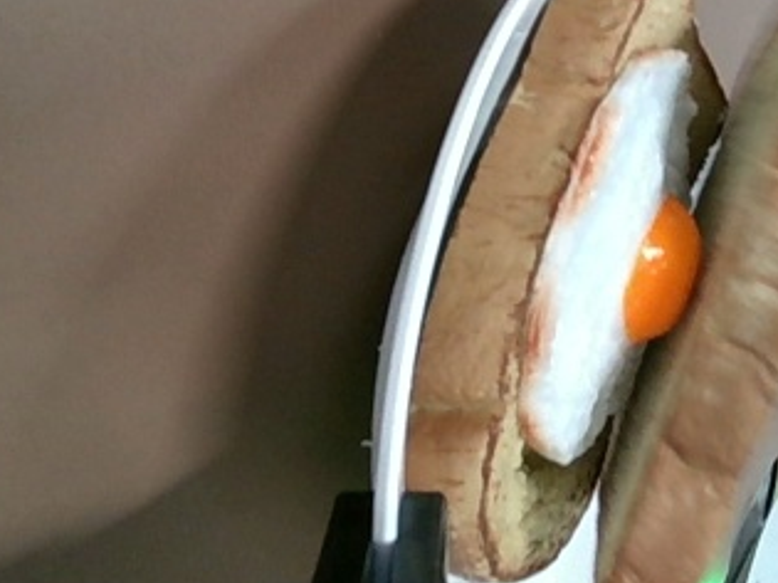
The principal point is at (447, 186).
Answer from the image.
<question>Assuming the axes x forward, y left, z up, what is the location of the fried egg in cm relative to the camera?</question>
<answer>(18.9, -3.5, -1.3)</answer>
